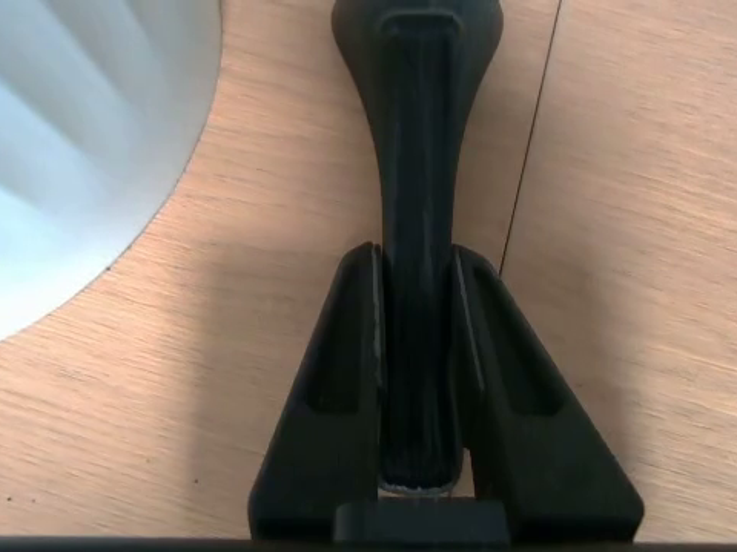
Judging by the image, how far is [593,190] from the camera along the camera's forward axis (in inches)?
5.98

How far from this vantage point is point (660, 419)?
0.473 ft

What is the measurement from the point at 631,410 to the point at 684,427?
1.6 centimetres

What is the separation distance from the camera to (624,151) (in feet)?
0.500

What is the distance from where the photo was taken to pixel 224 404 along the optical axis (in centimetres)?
13.6

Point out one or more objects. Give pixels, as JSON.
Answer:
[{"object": "black utensil", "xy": [418, 92]}]

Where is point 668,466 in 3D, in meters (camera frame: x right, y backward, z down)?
(0.086, -0.141, 0.054)

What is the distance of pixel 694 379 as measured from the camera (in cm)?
14.6

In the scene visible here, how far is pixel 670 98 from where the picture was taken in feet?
0.498

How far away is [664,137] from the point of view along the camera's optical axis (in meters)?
0.152

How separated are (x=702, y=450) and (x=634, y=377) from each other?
0.027 m

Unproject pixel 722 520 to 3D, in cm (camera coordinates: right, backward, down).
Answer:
(10.0, -13.9, 6.9)

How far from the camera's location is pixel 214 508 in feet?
0.434
